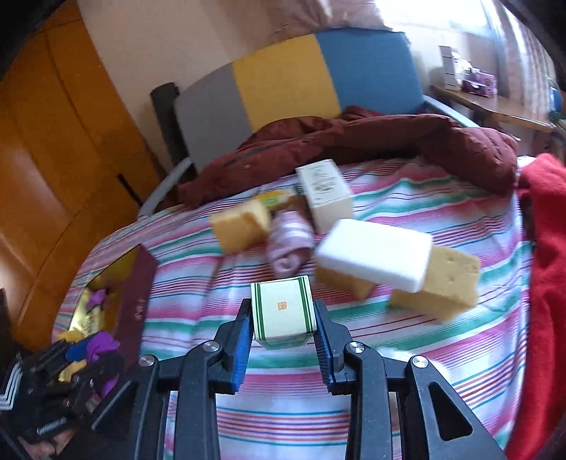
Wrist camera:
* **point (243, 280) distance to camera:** 27.4 cm.
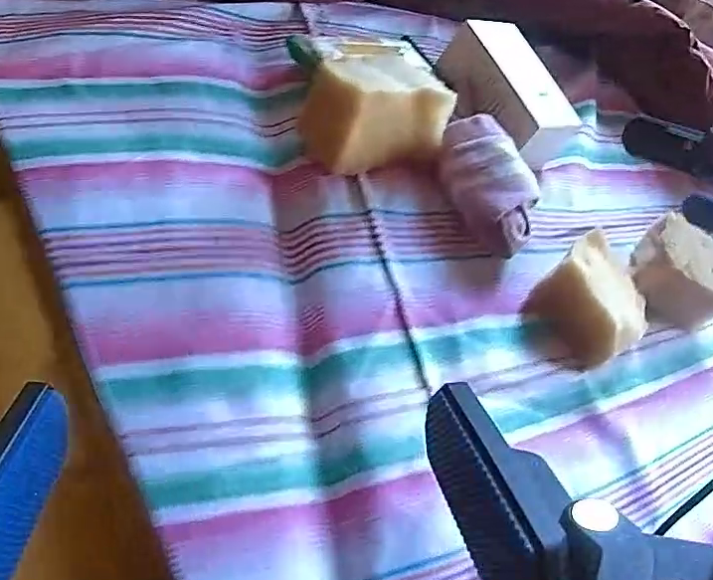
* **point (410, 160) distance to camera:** 36.1 cm.
